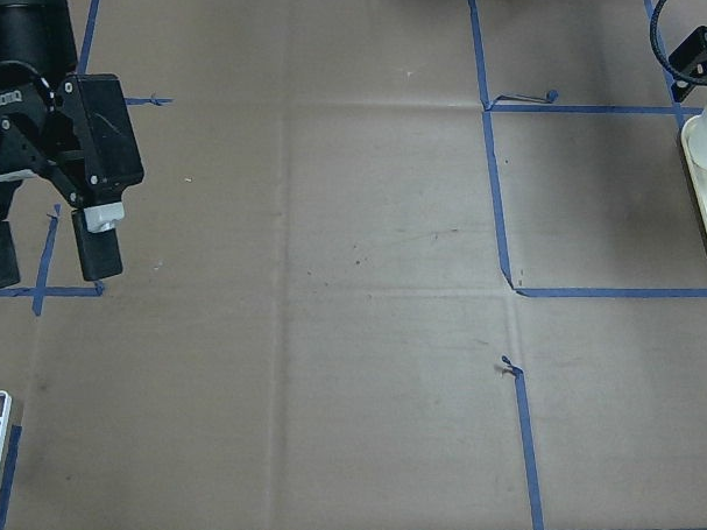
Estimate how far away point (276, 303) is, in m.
0.85
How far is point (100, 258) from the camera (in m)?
0.42
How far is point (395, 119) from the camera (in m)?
0.97
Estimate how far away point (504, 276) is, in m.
0.87
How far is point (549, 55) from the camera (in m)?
1.03
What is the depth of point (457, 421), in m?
0.80
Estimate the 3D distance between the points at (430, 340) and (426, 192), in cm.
17.4
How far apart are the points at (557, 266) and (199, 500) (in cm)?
43.7
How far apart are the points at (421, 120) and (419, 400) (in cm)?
33.4
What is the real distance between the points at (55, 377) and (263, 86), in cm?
40.5
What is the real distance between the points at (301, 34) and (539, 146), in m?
0.33
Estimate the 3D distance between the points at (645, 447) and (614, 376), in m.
0.07
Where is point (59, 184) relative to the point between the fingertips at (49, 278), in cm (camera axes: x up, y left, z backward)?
5.3, -1.8, 3.4
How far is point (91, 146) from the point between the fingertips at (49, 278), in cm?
9.7
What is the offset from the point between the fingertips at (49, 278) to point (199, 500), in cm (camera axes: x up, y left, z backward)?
-24.3, -3.0, -29.4
